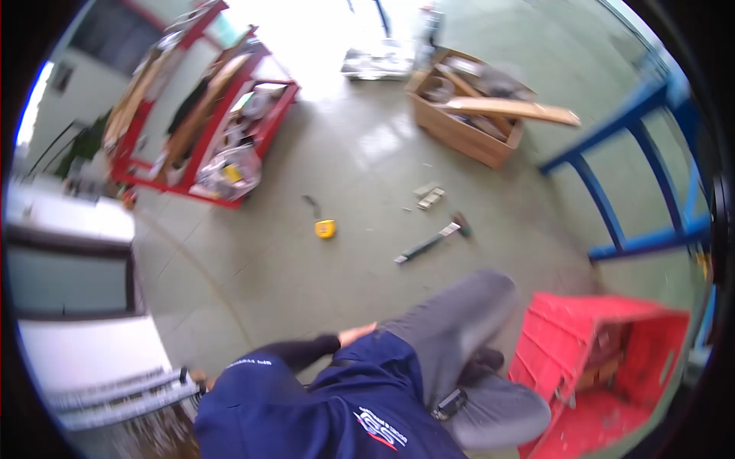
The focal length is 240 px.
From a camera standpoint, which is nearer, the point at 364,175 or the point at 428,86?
the point at 428,86

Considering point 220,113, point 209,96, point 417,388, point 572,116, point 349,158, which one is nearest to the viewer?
point 417,388

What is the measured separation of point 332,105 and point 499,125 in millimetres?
720

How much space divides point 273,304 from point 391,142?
84.3 cm

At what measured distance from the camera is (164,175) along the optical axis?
58.6cm

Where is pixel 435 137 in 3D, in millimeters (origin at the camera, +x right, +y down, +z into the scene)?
(248, -350, 813)

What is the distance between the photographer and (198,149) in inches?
24.61

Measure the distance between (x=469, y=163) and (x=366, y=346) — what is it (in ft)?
2.261

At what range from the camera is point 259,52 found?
24.92 inches

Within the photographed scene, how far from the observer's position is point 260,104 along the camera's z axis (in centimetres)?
93.2

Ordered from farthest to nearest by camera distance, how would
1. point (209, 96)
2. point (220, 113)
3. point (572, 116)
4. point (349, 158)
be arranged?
point (349, 158) → point (220, 113) → point (209, 96) → point (572, 116)

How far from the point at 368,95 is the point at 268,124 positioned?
18.66 inches

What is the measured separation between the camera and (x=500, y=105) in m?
0.622

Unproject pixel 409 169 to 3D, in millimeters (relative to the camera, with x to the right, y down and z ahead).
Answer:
(151, -227, 845)

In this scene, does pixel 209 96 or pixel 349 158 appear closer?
pixel 209 96

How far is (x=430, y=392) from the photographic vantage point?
0.402 metres

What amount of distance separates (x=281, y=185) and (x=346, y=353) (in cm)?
76.4

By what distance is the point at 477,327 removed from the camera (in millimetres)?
428

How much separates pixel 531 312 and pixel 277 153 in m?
1.242

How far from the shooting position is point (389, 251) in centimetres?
84.3

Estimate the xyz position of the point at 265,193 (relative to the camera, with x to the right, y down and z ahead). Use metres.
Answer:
(-0.472, -0.172, 0.997)

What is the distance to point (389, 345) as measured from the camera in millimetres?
460

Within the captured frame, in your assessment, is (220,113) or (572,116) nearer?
(572,116)
